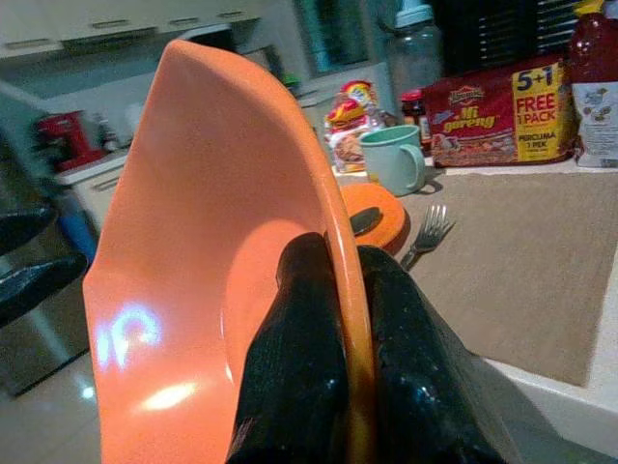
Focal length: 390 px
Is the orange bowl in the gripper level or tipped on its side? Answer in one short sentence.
The bowl is tipped on its side.

Please tell me the depth of the brown mat at (512, 262) as seen from the camera.
339 mm or so.

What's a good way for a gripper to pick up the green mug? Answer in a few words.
By its handle, keeping it level

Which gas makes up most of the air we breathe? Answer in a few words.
Nitrogen

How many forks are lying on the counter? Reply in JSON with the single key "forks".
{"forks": 1}

